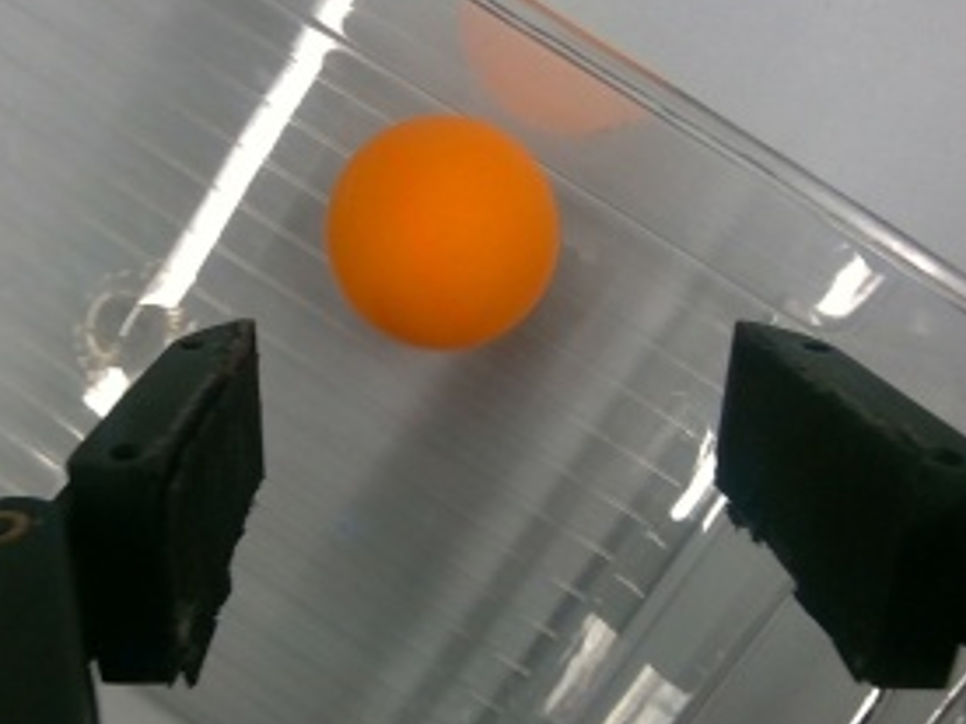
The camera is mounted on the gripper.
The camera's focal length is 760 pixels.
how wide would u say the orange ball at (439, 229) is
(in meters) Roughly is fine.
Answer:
About 0.04 m across.
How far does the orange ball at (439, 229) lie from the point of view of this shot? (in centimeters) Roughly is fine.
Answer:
I'd estimate 12 cm.
